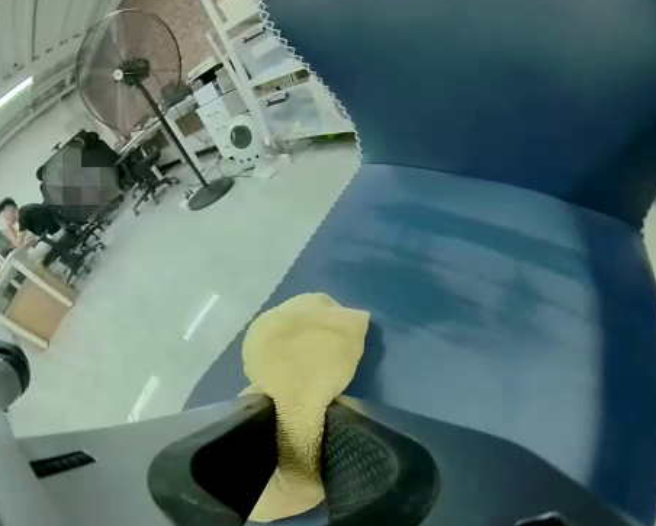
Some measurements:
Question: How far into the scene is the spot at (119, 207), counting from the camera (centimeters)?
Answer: Roughly 290.0 cm.

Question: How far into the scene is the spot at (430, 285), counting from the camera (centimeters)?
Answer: Roughly 16.1 cm.

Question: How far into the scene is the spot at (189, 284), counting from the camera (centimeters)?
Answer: Roughly 93.9 cm.

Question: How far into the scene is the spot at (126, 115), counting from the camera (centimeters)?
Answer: Roughly 252.7 cm.

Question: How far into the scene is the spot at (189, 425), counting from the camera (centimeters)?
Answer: Roughly 5.7 cm.

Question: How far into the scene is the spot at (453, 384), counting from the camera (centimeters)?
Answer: Roughly 11.5 cm.

